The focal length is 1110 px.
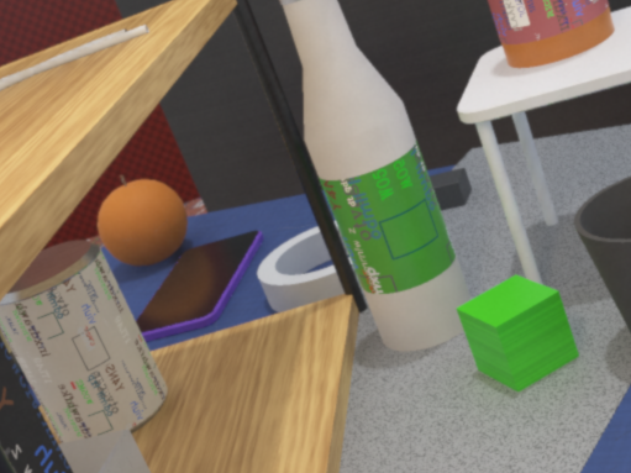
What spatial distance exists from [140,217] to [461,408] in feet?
1.472

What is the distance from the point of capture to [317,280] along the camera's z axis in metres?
0.760

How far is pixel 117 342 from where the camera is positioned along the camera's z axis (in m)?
0.654

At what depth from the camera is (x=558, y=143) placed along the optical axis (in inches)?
35.43

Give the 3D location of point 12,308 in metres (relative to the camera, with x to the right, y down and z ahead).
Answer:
(-0.173, 0.041, 0.631)

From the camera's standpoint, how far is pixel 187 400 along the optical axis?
68.1cm

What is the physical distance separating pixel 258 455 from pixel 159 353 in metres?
0.196

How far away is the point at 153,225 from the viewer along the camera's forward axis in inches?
37.85

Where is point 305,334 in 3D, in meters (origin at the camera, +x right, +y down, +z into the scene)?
(-0.006, 0.062, 0.708)

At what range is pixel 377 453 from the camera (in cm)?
57.6

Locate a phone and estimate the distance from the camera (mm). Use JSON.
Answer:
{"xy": [198, 287], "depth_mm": 880}

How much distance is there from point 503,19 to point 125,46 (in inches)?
8.94

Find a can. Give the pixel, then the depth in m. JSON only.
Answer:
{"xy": [80, 343], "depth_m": 0.640}

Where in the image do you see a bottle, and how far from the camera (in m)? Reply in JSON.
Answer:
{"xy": [371, 171], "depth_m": 0.624}

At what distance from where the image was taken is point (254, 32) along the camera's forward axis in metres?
0.678

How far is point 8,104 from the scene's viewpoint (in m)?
0.533
